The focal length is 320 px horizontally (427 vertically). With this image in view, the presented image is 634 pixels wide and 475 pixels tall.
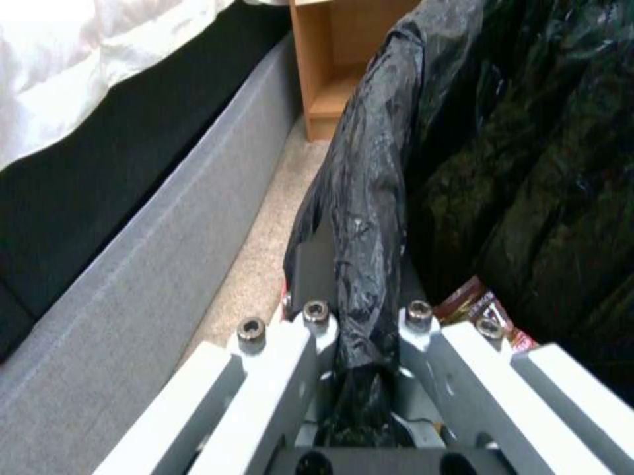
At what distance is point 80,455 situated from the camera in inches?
15.43

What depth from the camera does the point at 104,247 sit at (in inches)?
17.79

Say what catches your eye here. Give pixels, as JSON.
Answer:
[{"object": "bin", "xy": [479, 305]}]

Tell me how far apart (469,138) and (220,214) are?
0.532 meters

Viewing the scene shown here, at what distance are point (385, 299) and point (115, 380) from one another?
18.31 inches

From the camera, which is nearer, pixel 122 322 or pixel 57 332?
pixel 57 332

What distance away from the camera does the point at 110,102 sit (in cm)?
42.8

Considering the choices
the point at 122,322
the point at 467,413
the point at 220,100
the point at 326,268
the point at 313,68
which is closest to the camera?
the point at 467,413

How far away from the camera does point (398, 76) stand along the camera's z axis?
120mm

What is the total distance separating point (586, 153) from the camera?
0.539ft

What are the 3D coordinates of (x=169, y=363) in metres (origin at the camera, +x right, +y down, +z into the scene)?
(-0.236, 0.153, 0.516)

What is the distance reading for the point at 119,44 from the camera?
39.6 centimetres

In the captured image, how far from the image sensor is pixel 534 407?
65 millimetres

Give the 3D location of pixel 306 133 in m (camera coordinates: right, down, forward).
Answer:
(-0.033, -0.240, 1.006)

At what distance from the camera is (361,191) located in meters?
0.103

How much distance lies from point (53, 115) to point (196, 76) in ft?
1.031

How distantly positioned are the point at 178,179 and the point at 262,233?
226 millimetres

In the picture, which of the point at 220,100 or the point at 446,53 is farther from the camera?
the point at 220,100
